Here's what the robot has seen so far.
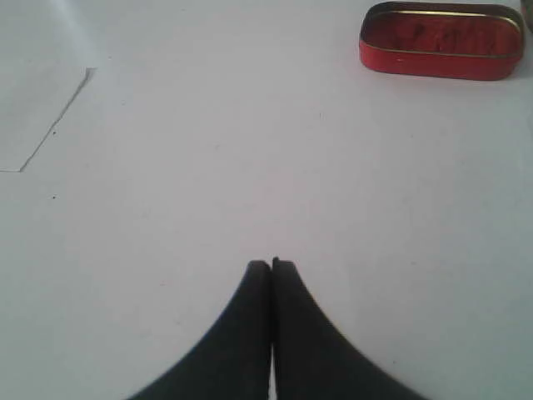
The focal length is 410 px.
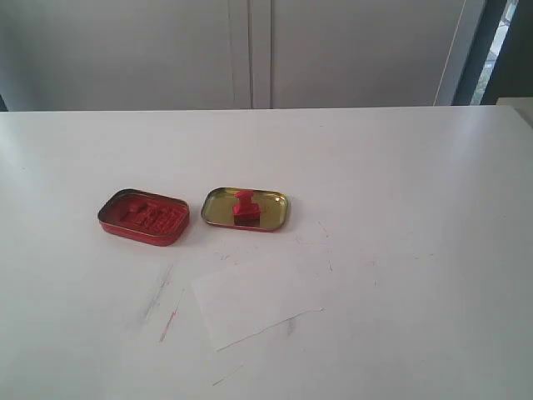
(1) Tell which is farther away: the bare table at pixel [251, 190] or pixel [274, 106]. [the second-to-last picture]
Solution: Pixel [274, 106]
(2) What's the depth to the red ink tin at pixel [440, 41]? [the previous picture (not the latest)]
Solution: 429mm
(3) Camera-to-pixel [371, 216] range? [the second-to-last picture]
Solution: 292mm
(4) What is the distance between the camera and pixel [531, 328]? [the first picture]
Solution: 229mm
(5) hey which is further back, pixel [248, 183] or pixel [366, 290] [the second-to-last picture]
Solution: Pixel [248, 183]
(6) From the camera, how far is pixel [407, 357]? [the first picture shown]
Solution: 227mm
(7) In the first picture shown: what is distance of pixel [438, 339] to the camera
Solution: 231mm
